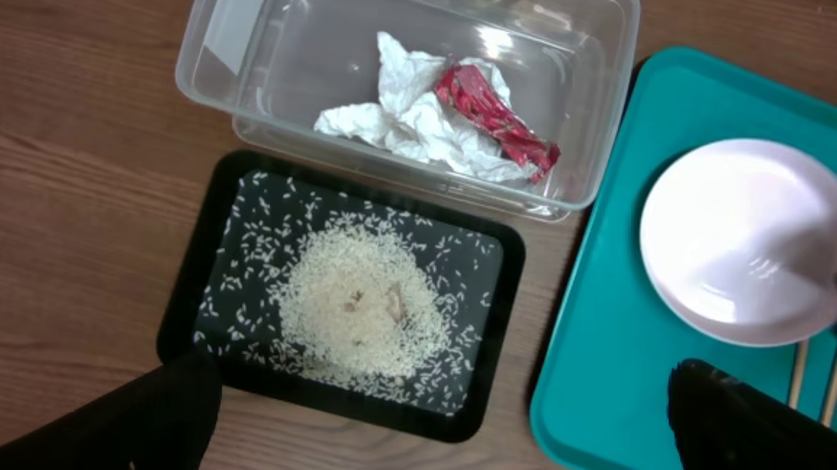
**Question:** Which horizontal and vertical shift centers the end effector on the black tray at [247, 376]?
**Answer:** Left 17.3 centimeters / down 23.6 centimeters

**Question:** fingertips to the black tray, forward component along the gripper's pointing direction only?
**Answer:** Approx. 23.0 centimeters

